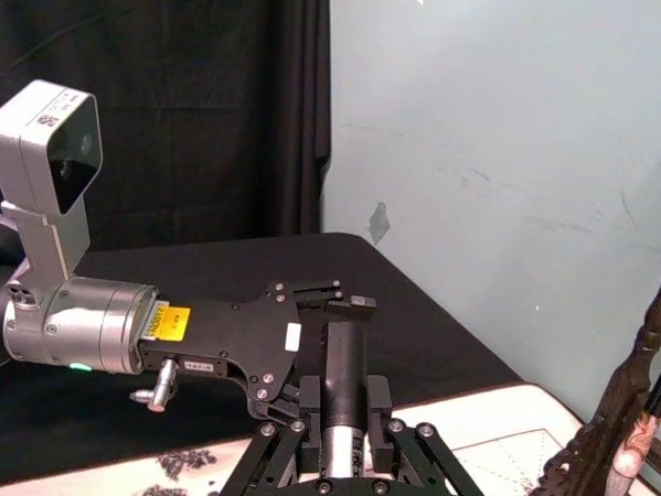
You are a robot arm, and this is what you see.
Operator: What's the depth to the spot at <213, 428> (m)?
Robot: 0.367
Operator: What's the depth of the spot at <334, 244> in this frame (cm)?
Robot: 73.7
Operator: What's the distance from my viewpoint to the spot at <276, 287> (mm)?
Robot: 301
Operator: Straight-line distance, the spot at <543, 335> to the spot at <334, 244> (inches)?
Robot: 14.9
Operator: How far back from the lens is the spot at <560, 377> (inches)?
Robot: 16.5
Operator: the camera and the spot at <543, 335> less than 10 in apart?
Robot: No.
